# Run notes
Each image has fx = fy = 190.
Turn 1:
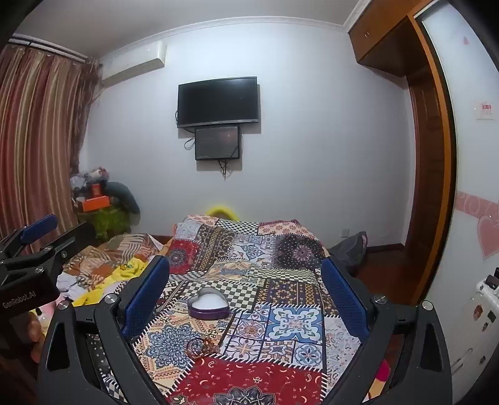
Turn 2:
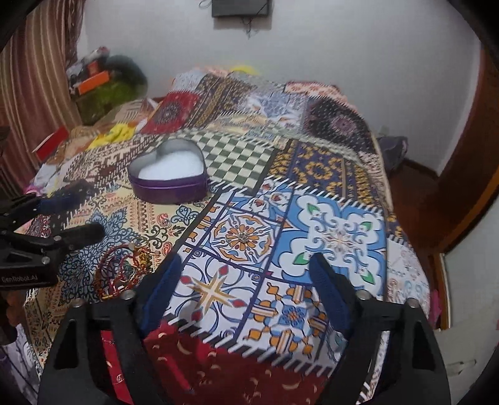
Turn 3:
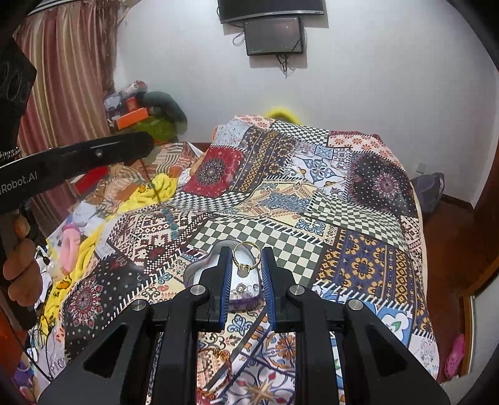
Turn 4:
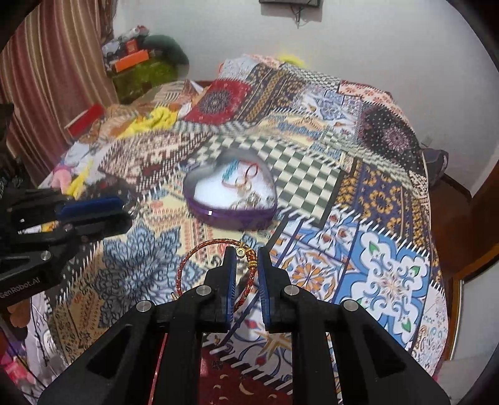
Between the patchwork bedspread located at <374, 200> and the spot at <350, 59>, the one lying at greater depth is the spot at <350, 59>.
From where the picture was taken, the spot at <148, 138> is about 31 cm away.
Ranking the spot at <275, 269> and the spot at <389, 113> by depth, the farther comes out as the spot at <389, 113>.
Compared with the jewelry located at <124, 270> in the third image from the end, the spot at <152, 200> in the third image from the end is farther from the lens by 6 cm.
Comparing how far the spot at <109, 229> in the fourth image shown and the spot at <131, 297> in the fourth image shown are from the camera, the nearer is the spot at <109, 229> in the fourth image shown.
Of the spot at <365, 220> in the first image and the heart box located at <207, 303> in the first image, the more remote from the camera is the spot at <365, 220> in the first image.
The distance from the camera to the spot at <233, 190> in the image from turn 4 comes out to 21 cm.
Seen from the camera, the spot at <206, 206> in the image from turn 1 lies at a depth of 178 cm.
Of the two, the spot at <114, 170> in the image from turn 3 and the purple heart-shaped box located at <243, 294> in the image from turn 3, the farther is the spot at <114, 170> in the image from turn 3.
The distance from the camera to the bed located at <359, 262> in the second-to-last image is 26 cm.
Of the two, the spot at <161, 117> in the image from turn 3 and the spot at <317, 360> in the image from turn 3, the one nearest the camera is the spot at <317, 360> in the image from turn 3.
